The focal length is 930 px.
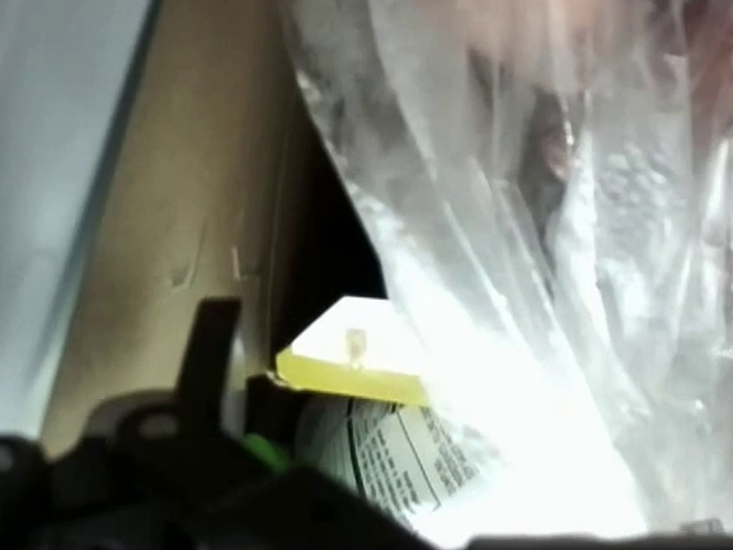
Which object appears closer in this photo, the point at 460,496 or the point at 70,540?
the point at 70,540

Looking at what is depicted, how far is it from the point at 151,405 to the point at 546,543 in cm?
5.1

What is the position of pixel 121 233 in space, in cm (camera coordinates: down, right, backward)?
(-0.6, -3.6, -13.3)

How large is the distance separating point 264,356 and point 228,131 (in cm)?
8.9

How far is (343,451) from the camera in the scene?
0.275 meters

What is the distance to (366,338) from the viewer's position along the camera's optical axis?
0.725ft

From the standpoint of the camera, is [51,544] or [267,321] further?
[267,321]

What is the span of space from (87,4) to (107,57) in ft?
0.033

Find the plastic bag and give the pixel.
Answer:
(628, 98)

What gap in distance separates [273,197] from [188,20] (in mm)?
77

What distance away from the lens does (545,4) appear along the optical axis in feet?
0.464

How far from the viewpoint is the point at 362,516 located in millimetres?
93

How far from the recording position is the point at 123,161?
0.405ft

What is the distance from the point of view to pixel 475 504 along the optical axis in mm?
233

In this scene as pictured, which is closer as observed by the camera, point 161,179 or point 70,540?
point 70,540

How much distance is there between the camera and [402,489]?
0.816 ft

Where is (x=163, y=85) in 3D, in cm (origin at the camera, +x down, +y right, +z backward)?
(-2.6, -2.8, -12.6)

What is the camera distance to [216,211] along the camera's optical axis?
0.556 ft
